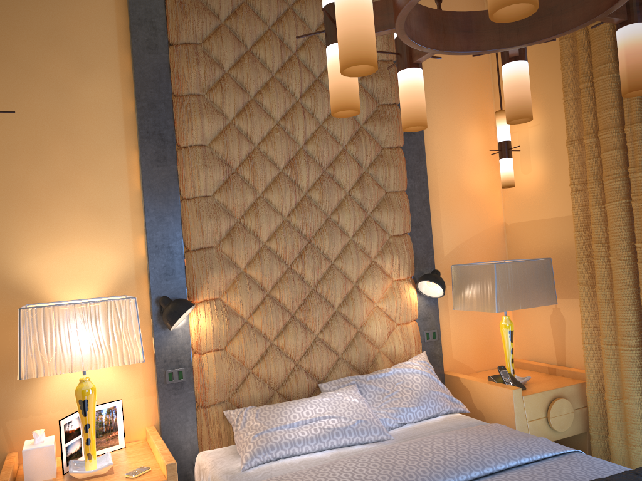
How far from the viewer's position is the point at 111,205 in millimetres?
3027

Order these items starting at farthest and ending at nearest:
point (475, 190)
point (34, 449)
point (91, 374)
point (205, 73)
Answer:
1. point (475, 190)
2. point (205, 73)
3. point (91, 374)
4. point (34, 449)

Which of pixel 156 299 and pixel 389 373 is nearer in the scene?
pixel 156 299

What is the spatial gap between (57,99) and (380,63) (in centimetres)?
199

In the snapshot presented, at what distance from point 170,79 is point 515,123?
201 cm

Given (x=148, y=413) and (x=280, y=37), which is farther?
(x=280, y=37)

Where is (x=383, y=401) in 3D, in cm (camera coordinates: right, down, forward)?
(37, 88, 328)

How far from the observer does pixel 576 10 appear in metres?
1.62

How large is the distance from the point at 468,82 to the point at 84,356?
3.20 m

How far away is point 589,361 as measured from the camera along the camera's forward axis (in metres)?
3.34

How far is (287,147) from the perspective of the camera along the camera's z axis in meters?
3.37

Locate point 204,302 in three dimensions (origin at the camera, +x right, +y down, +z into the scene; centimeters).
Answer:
(-66, 29, 313)

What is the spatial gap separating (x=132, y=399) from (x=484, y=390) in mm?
2088

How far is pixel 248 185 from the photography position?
10.8 feet

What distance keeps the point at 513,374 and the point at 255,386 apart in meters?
1.65

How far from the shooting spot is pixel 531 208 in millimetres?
3928

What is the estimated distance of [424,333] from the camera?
3755 millimetres

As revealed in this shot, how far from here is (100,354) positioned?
243 cm

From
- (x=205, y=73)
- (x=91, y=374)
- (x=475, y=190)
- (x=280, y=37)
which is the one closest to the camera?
(x=91, y=374)

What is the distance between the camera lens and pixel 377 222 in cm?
364

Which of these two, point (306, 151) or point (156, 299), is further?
point (306, 151)

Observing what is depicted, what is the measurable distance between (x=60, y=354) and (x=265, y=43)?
210 cm

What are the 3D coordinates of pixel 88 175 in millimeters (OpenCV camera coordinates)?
(-1248, -411, 2986)
